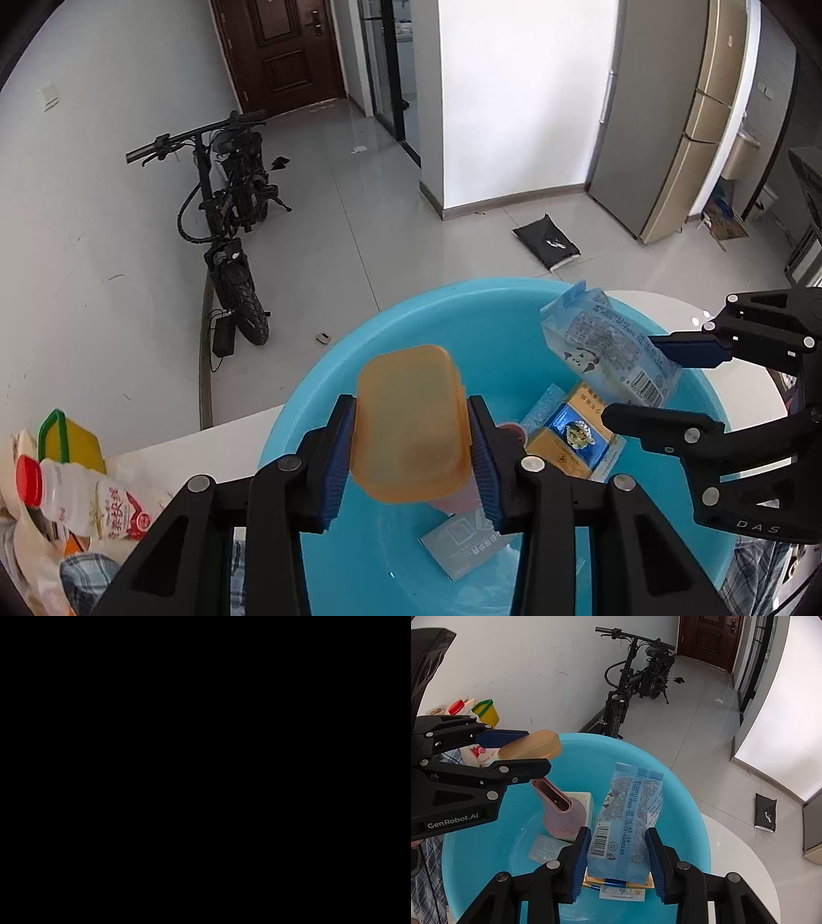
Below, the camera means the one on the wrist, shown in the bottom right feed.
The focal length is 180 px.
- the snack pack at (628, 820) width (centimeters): 3
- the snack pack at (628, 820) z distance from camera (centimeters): 11
